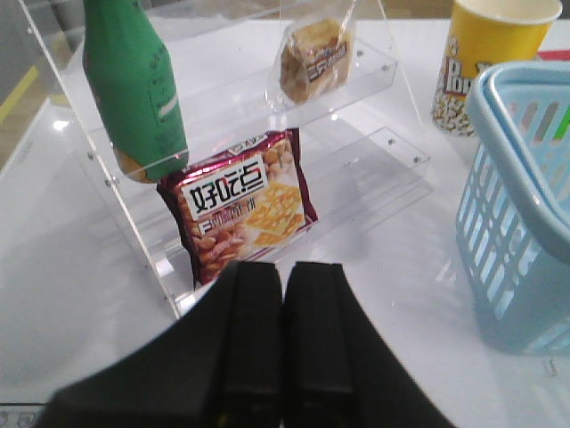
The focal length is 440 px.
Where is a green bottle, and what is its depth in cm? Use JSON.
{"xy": [127, 67], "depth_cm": 32.3}
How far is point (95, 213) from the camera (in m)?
0.51
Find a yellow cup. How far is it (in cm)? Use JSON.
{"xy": [492, 31], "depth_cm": 49.3}
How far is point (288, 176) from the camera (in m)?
0.43
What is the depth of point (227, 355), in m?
0.08
